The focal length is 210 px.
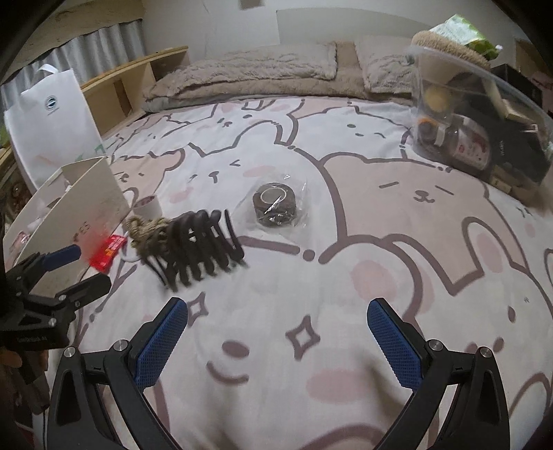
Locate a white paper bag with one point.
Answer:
(52, 121)

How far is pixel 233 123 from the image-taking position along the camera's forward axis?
0.466 meters

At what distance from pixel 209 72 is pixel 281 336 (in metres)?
0.875

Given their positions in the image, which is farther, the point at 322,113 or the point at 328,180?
the point at 322,113

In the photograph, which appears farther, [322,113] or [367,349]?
[322,113]

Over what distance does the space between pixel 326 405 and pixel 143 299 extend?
20.5 cm

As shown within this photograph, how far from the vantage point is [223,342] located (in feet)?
0.523

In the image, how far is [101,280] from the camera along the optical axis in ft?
0.404

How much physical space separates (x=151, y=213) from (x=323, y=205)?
23.8 cm

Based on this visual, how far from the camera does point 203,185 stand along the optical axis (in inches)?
12.30

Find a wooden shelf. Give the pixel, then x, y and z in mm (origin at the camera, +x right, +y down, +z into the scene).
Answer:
(135, 83), at (-752, -810, 703)

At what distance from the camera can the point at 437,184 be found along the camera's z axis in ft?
0.843

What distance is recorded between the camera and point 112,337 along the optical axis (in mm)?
162

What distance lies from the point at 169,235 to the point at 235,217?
0.312 ft

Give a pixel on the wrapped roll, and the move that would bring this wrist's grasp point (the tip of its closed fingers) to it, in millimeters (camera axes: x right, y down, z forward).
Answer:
(275,203), offset (-4, -73, 97)

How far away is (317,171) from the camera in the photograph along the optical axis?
29.7 cm

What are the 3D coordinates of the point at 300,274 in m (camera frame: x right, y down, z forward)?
(0.020, 0.033, 0.194)

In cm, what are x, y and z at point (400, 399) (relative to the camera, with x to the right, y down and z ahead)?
(9.1, 12.1, 10.6)

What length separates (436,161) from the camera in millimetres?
297

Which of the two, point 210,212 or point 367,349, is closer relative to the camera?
point 367,349

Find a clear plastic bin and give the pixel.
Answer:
[480, 114]
